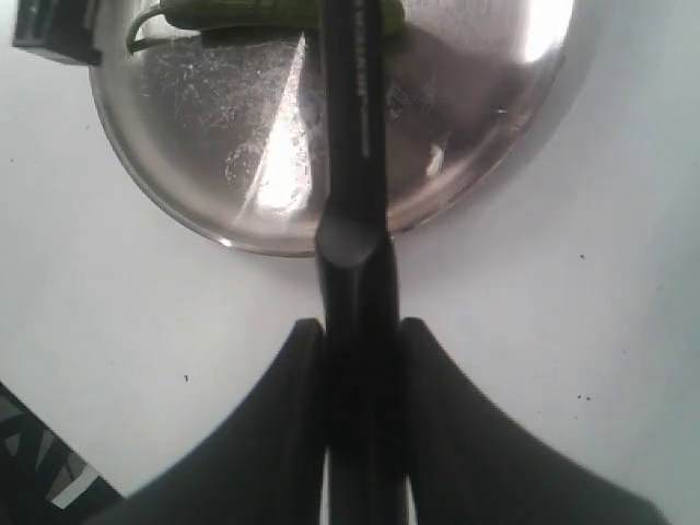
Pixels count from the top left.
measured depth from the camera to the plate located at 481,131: 10.2 in
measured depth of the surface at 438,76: 10.7 in
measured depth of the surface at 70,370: 12.4 in
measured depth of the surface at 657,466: 8.8 in
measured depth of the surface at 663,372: 9.0 in
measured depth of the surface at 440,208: 10.3 in
